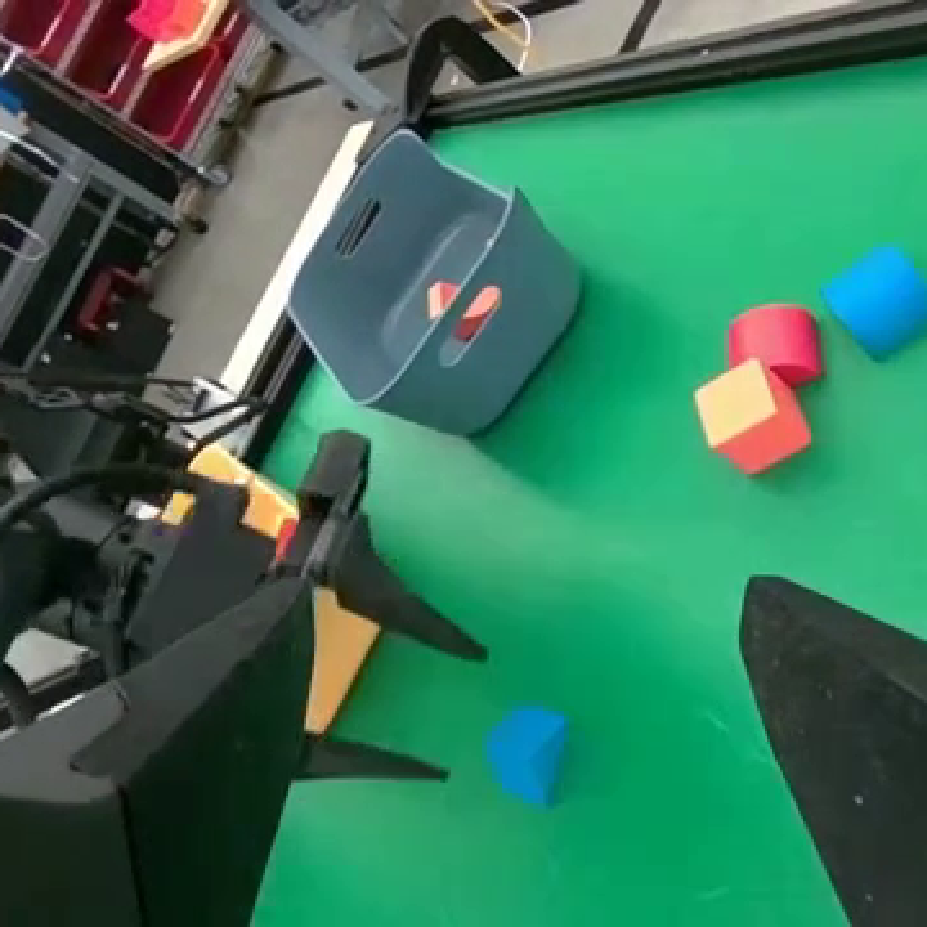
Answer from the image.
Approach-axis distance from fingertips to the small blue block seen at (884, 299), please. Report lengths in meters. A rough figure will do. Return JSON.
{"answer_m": 0.22}
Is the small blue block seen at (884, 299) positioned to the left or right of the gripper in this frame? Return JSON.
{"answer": "right"}
